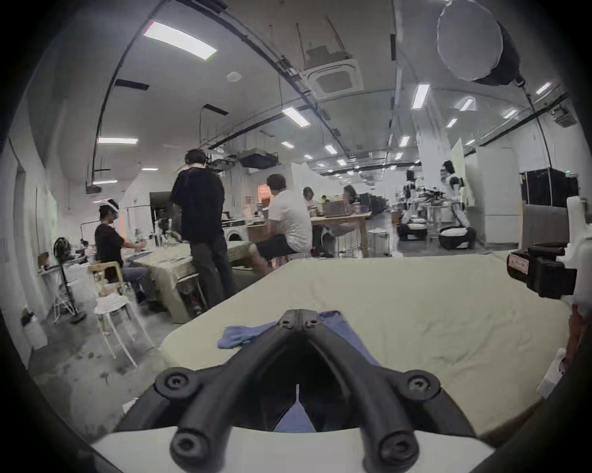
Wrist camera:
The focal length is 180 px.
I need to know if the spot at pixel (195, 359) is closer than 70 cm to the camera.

yes

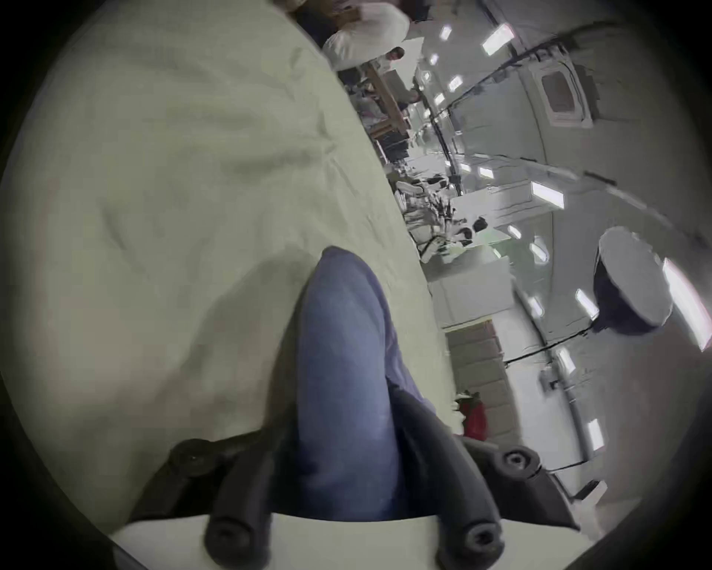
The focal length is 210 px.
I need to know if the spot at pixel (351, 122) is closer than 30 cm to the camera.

no

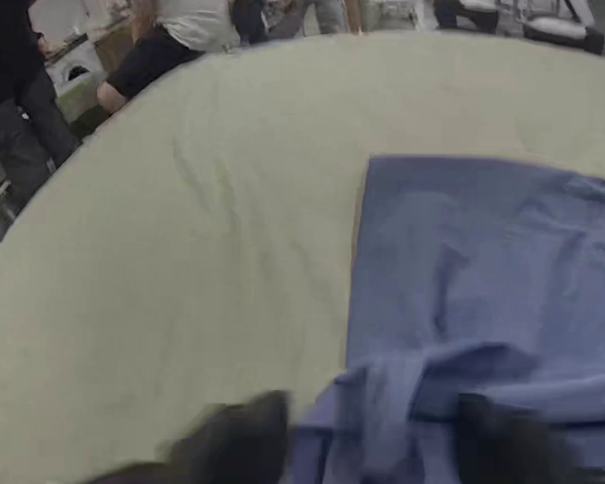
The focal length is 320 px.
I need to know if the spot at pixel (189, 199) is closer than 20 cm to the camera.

no

